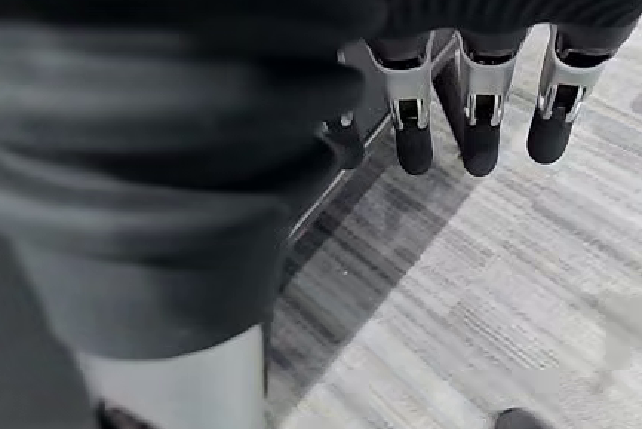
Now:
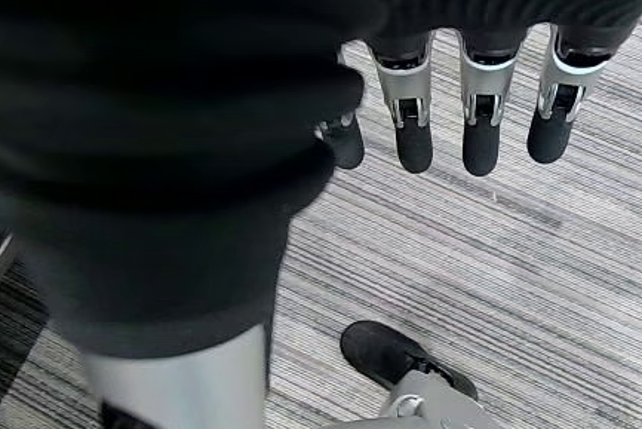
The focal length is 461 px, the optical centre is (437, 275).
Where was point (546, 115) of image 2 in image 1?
on the gripper
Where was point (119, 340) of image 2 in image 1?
on the gripper
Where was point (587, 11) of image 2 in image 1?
on the gripper
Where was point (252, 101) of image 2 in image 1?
on the gripper
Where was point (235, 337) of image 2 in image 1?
on the gripper
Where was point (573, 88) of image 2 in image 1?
on the gripper
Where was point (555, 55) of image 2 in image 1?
on the gripper
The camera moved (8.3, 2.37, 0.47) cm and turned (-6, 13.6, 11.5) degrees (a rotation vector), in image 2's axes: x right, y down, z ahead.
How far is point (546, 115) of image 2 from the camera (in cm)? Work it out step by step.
Same point in image 1: it moves with the camera, so can't triangulate
Depth ≈ 16.4 cm
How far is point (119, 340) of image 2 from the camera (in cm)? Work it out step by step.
Same point in image 1: it moves with the camera, so can't triangulate
Depth ≈ 6.0 cm
